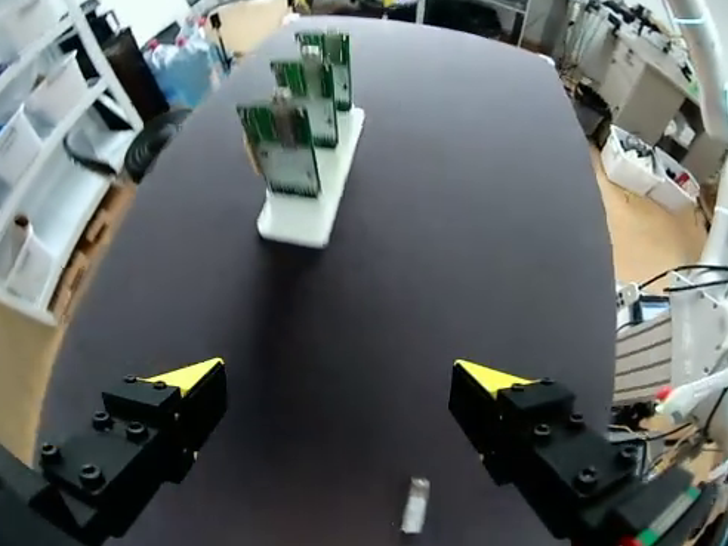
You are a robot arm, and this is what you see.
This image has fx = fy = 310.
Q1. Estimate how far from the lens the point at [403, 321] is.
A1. The point at [403, 321] sits about 29.5 centimeters away.

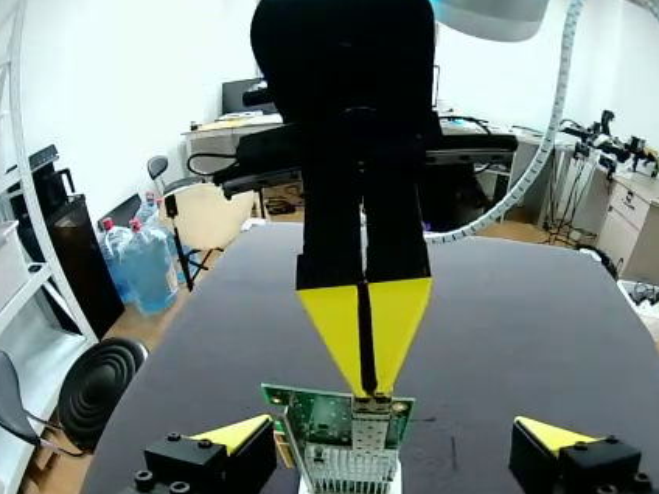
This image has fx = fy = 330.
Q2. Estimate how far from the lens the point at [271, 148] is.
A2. The point at [271, 148] sits about 14.6 centimeters away.

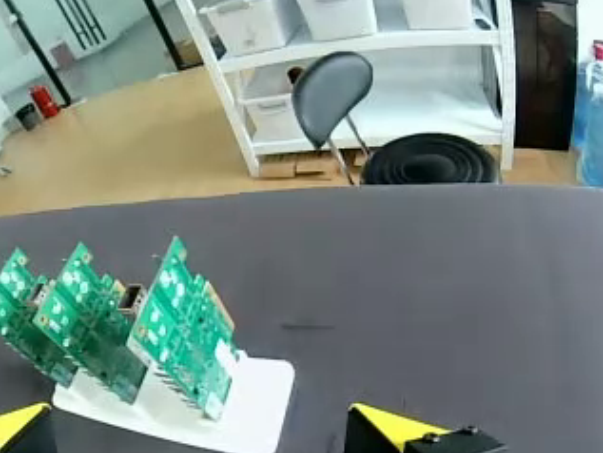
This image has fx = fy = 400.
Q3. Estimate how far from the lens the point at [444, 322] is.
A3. The point at [444, 322] sits about 29.6 centimeters away.

